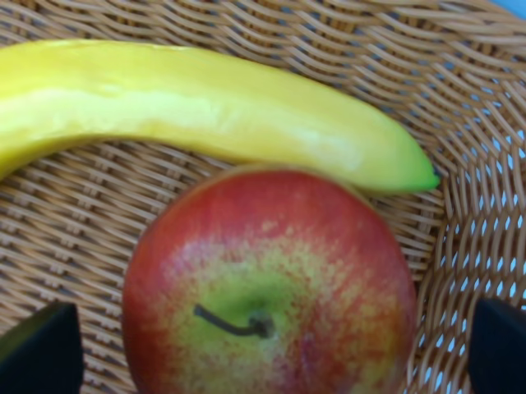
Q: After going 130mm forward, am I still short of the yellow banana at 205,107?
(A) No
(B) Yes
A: (A)
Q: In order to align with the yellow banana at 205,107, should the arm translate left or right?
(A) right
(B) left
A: (B)
